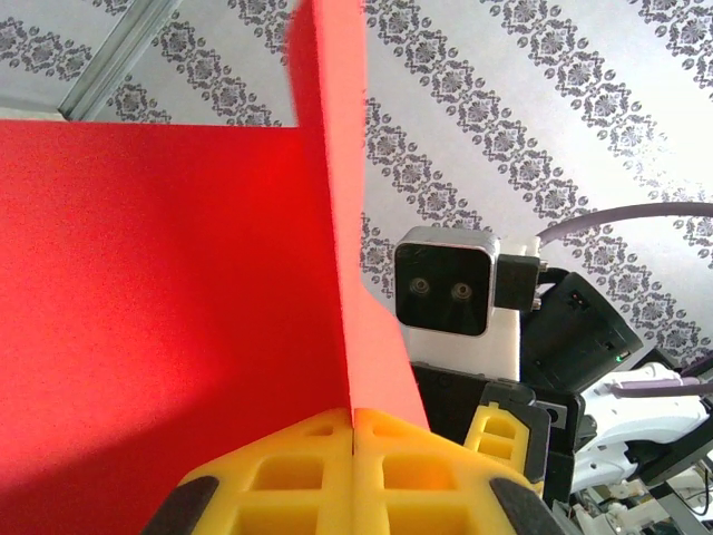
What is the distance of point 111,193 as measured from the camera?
4.52 inches

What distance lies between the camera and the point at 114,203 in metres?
0.12

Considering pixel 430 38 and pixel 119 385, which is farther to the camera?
pixel 430 38

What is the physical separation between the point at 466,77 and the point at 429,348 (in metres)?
0.58

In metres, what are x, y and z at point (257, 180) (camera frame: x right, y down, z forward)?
(-0.025, -0.025, 0.122)

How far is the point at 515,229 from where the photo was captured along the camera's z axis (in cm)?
69.5

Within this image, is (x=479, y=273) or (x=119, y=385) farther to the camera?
(x=479, y=273)

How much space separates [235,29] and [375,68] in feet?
0.78

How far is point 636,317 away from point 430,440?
0.77 metres

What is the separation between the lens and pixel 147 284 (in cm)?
11.7

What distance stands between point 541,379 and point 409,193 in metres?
0.50

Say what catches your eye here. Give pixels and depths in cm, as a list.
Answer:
- red panel (167,279): 11.9 cm

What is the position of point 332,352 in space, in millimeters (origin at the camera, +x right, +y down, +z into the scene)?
(-4, 22, 119)

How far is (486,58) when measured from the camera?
64.8cm

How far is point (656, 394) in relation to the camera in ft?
1.24

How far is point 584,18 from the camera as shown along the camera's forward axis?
24.43 inches

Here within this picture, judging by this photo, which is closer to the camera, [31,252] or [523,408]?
[31,252]

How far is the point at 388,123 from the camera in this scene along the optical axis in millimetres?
688
